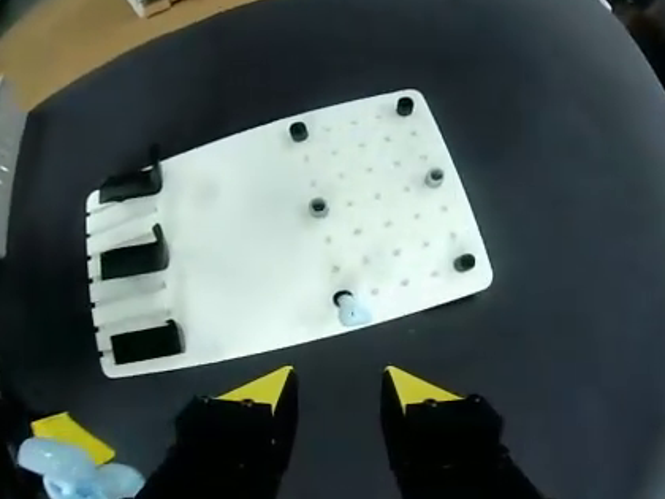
Tell me the distance from the viewpoint to the spot at (567, 371). Reply in plain English.
It's about 19.1 cm away.
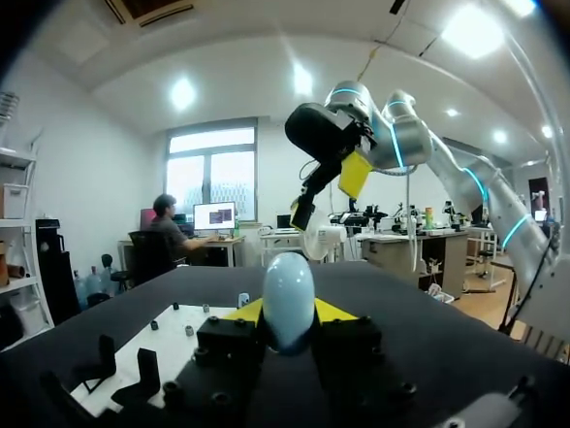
Tell me the distance from the viewpoint to the spot at (335, 201). Reply in plain English.
It's about 283.9 cm away.
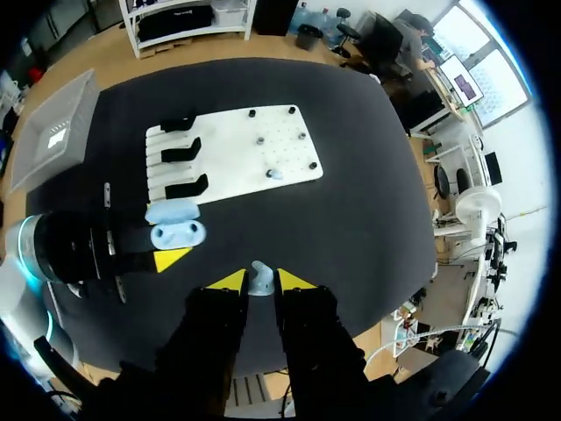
Tell me the distance from the viewpoint to the spot at (218, 189). Reply in plain English.
It's about 27.8 cm away.
